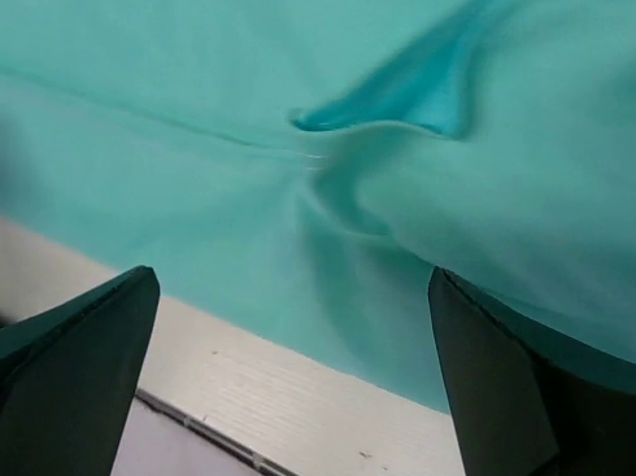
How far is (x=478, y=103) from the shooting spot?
180mm

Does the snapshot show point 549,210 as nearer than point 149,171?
Yes

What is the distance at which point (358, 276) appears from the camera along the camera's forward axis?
0.237m

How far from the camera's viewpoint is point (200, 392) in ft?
1.130

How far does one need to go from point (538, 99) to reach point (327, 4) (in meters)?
0.088

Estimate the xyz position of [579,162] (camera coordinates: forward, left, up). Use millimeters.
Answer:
(169, -88, 25)

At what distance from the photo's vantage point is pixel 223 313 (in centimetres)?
30.0

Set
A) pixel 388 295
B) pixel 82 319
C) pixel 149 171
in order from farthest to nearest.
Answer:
pixel 149 171 > pixel 388 295 > pixel 82 319

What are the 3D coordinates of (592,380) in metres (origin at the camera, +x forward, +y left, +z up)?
(0.070, -0.038, -0.020)

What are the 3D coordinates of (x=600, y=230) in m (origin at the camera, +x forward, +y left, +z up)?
(0.174, -0.097, 0.003)

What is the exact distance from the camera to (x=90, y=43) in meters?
0.278

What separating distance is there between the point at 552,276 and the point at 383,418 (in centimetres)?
11.9

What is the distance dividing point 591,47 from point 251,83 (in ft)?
0.453

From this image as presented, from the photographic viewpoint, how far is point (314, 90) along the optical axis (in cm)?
21.4

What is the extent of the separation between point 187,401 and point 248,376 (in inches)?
2.95

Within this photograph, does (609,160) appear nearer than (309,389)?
Yes

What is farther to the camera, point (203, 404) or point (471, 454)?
point (203, 404)

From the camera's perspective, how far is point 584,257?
0.180 metres

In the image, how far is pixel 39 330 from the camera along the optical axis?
3.64 inches

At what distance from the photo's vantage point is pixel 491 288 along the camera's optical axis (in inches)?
8.00

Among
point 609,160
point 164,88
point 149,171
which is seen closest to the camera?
point 609,160

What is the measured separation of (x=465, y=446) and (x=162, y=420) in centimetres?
31.3
